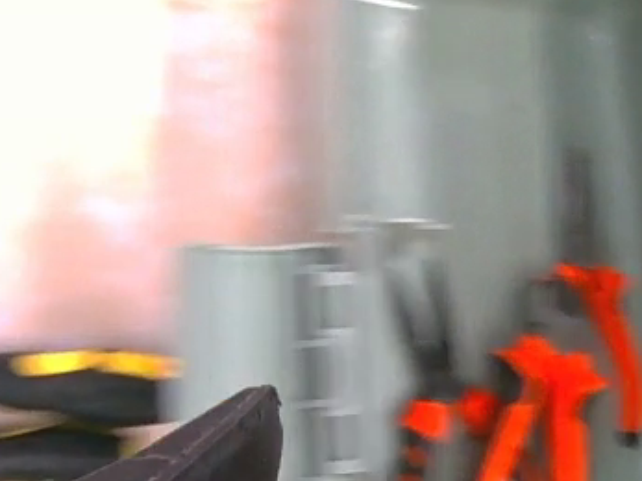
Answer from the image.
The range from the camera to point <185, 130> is 14.9 in.
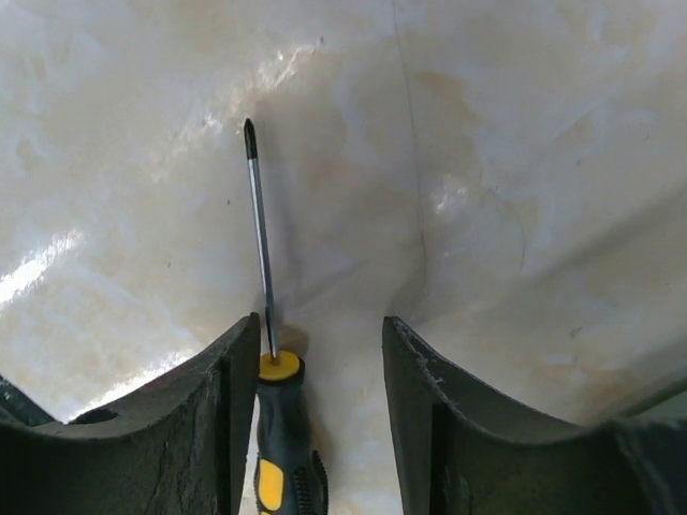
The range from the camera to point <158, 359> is 6.3 in.
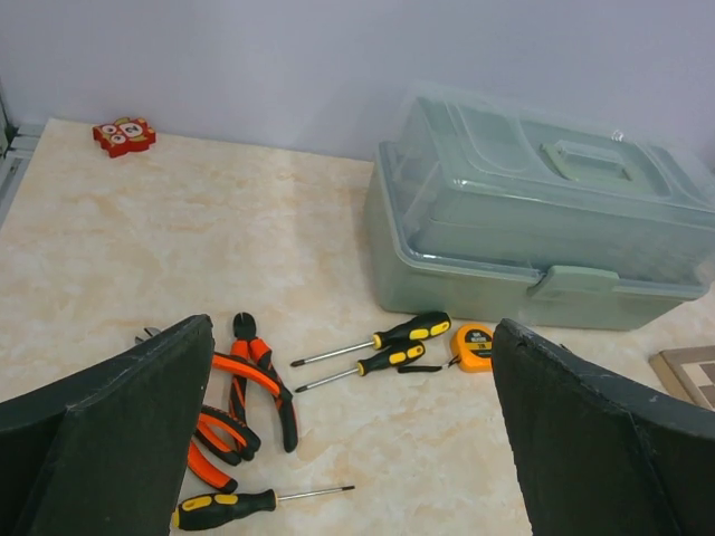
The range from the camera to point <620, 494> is 3.1 in.
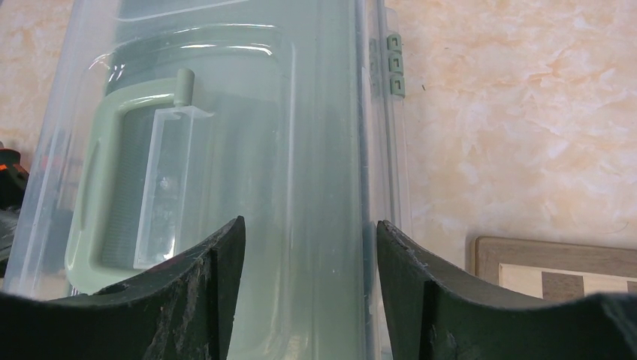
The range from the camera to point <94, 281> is 6.1 in.
